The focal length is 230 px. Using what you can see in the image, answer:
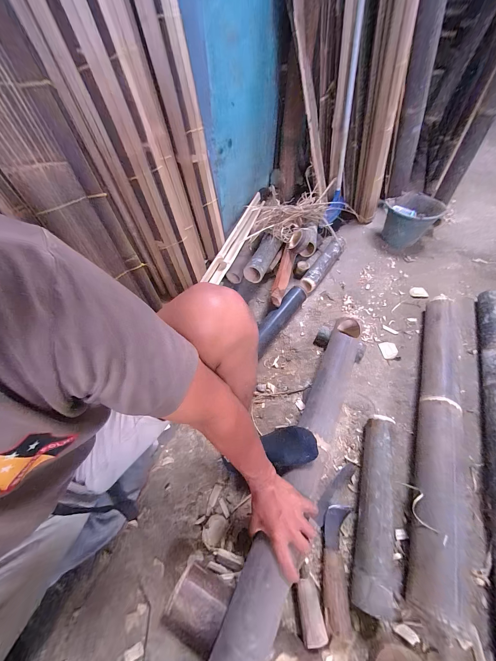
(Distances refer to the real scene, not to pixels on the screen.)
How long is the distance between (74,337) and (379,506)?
632mm

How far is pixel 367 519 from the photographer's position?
1.560 feet

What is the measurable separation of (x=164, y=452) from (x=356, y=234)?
4.372 ft

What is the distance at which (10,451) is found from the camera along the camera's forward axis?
0.159 meters

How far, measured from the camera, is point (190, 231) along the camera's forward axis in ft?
2.469

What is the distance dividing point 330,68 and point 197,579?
153.8cm

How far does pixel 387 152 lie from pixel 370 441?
131.1 cm

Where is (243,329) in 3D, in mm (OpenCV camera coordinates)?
(-7, -1, 318)

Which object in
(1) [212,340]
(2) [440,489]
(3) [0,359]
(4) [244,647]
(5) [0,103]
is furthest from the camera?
(2) [440,489]

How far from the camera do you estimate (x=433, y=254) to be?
1078mm

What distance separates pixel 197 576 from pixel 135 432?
32.2 centimetres

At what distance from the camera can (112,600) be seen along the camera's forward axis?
1.463 feet

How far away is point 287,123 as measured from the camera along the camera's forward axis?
3.196 feet

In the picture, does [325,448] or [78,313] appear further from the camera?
[325,448]

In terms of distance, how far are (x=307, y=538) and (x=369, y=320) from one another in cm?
69.1

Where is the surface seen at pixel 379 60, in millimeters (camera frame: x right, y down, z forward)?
(474, -974, 824)

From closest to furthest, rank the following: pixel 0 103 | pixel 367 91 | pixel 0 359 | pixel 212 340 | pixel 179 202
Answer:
pixel 0 359 → pixel 212 340 → pixel 0 103 → pixel 179 202 → pixel 367 91

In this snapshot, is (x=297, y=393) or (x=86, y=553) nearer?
(x=86, y=553)

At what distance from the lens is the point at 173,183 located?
2.169 feet

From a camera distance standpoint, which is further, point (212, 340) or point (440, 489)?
point (440, 489)

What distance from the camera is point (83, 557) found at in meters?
0.433

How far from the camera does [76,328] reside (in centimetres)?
14.2

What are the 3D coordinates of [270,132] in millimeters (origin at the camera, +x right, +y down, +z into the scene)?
(100, -890, 1024)
